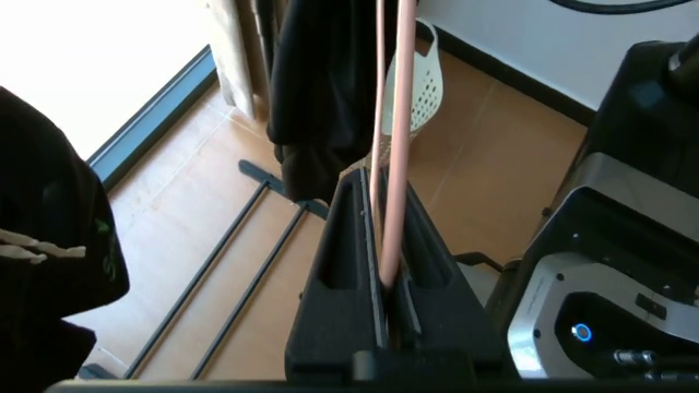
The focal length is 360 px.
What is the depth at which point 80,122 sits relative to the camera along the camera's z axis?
1205 mm

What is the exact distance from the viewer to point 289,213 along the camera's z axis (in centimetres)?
118.8

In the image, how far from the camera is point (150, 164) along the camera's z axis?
3.993 ft

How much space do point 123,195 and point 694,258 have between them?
1353 mm

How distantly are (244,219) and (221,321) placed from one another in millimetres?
318

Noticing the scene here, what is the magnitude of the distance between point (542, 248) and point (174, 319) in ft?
3.350

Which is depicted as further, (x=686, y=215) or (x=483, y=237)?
(x=483, y=237)

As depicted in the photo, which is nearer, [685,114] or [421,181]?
[685,114]

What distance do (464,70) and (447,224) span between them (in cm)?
69.6

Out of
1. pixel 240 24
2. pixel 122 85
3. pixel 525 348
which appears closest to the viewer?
pixel 525 348

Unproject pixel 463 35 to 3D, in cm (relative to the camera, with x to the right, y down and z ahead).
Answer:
(48.1, -65.8, 144.0)

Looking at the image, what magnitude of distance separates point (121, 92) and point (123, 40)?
0.187m

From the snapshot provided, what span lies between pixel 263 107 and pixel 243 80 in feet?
0.636

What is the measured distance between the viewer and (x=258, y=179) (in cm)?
121.7

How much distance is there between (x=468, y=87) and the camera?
1.458 meters

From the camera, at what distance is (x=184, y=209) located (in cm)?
117.0

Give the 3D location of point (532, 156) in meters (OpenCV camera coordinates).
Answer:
(0.719, -0.155, 1.360)

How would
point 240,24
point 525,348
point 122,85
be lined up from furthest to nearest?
1. point 122,85
2. point 240,24
3. point 525,348

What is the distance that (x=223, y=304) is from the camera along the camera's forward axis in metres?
1.067

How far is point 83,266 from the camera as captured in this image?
421mm

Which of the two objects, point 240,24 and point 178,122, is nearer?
point 240,24

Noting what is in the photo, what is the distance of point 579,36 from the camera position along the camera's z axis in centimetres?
120.9

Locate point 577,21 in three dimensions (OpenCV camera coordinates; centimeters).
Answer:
(77.4, -58.7, 117.5)
